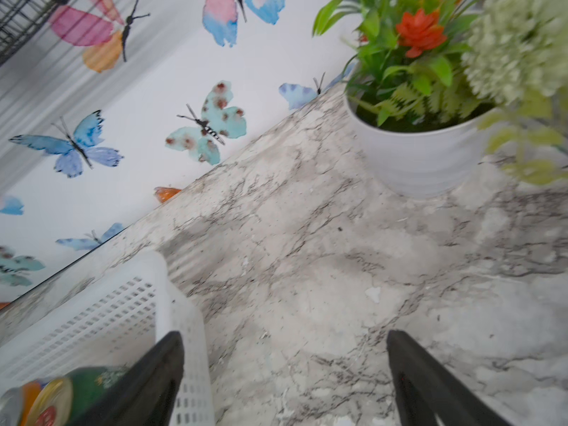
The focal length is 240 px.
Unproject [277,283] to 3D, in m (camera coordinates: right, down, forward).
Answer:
(-0.009, 0.080, 0.292)

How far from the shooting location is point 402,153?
190 mm

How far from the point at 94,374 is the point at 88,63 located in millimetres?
355

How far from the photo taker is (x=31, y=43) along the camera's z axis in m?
0.289

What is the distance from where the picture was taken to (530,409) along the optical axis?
0.169m

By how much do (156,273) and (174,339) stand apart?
6.63 inches

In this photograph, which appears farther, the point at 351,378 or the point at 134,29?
the point at 134,29

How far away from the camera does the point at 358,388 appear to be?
214 mm

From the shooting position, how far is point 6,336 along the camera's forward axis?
1.632 ft

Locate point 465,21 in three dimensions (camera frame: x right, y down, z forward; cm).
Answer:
(10.8, -10.6, 14.3)

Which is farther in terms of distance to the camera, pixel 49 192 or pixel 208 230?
pixel 49 192

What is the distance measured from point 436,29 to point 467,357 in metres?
0.224

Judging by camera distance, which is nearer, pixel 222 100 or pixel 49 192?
pixel 222 100

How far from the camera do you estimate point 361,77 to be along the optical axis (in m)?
0.205

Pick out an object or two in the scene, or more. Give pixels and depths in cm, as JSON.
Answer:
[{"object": "plant pot", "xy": [416, 158], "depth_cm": 19.1}]

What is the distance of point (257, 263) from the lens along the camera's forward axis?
317mm

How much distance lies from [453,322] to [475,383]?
0.040m

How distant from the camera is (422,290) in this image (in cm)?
22.6
